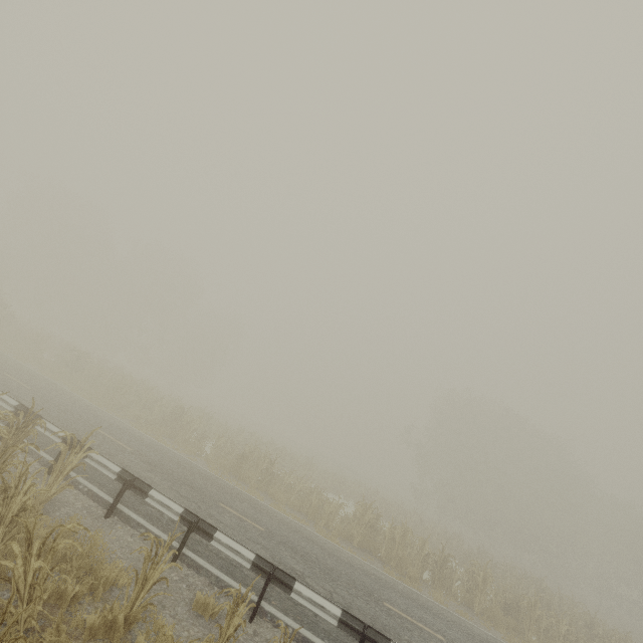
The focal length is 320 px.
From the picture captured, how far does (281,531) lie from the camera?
36.6ft

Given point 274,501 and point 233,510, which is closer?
point 233,510

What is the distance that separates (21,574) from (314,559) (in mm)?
8305

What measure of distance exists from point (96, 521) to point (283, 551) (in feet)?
17.0

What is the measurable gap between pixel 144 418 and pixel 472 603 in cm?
1900

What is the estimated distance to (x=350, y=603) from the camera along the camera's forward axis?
8.38m

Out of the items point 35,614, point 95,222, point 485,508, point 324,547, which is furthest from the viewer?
point 95,222

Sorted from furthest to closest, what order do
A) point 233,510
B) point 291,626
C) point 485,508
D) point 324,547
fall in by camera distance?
point 485,508, point 324,547, point 233,510, point 291,626

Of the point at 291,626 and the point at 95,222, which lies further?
the point at 95,222

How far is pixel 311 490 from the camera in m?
17.4

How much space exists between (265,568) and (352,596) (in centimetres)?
372

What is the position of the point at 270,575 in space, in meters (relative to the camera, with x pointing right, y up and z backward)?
(-1.02, -5.11, -6.48)

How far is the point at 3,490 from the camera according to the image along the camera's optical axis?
5016 millimetres

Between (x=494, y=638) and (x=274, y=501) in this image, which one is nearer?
(x=494, y=638)
